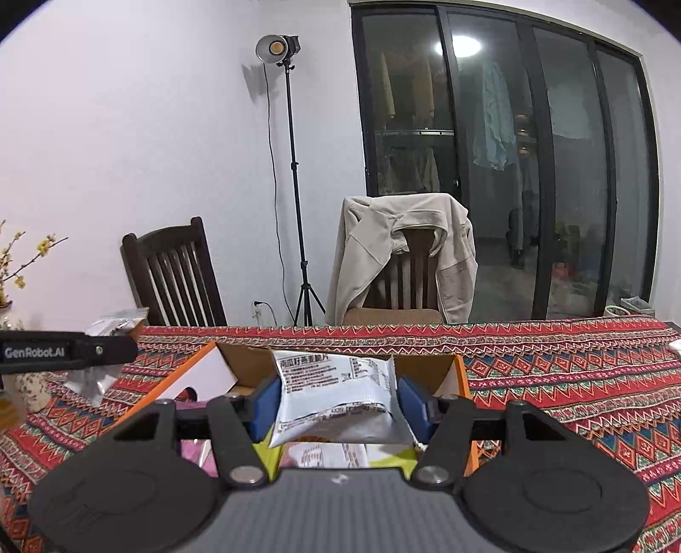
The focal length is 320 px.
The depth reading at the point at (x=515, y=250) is 197.2 cm.
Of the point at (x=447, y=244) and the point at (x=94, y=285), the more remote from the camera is the point at (x=447, y=244).
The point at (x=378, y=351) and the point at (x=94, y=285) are 71.7 cm apart.
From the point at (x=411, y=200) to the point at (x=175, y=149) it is 90.3 cm.
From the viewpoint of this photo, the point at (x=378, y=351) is 51.2 cm away.
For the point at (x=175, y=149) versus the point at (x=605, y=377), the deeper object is the point at (x=175, y=149).
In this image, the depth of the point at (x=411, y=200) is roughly 113.4 cm.
